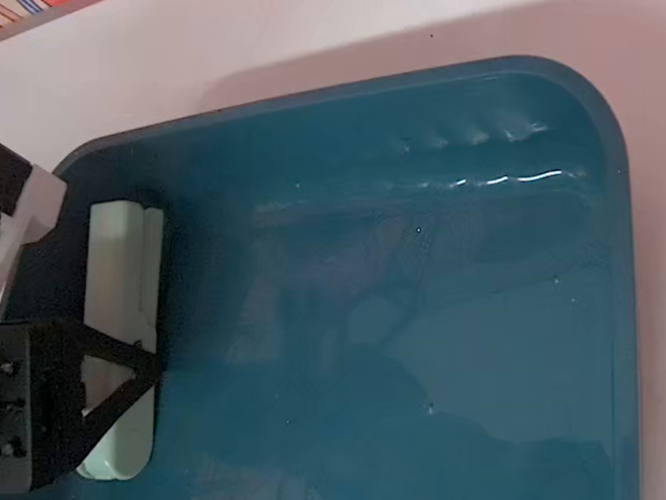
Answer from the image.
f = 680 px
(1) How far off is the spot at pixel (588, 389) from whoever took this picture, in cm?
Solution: Somewhere near 27.9 cm.
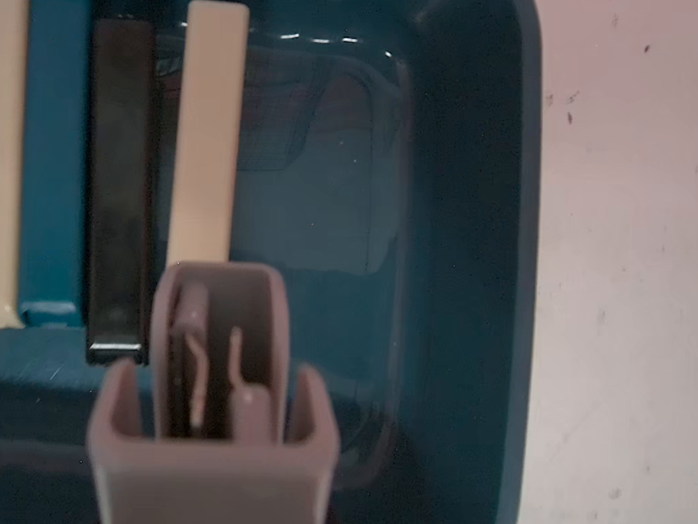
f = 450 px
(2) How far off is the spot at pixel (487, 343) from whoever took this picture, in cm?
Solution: Somewhere near 19.2 cm.
